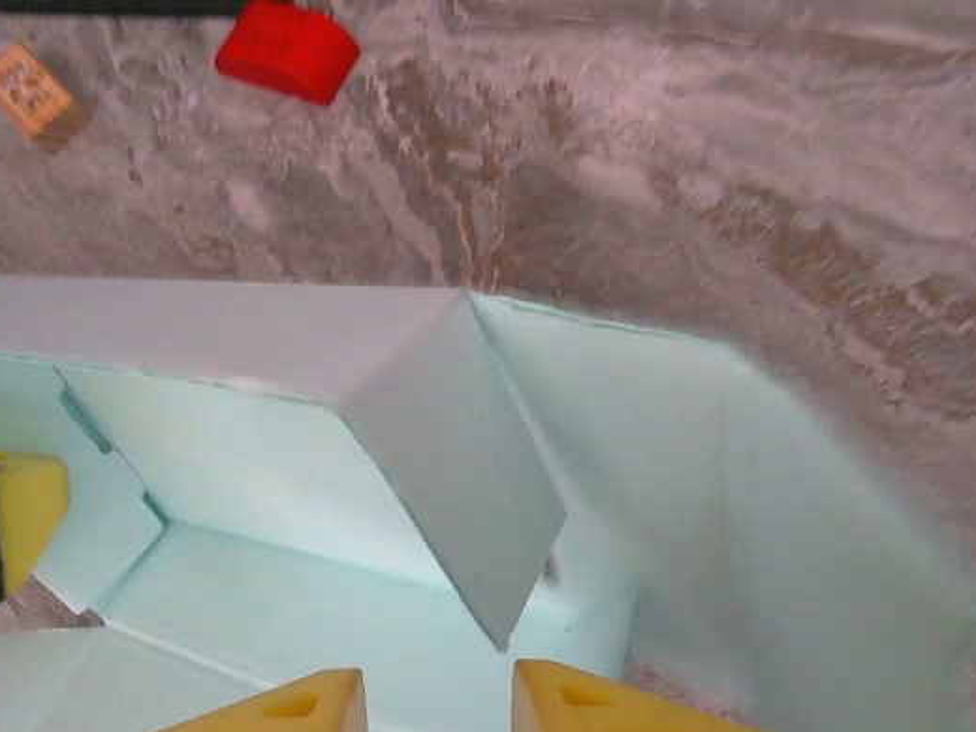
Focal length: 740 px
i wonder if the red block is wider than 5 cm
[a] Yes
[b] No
[b] No
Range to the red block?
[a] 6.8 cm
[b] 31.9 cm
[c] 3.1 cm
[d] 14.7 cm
[b] 31.9 cm
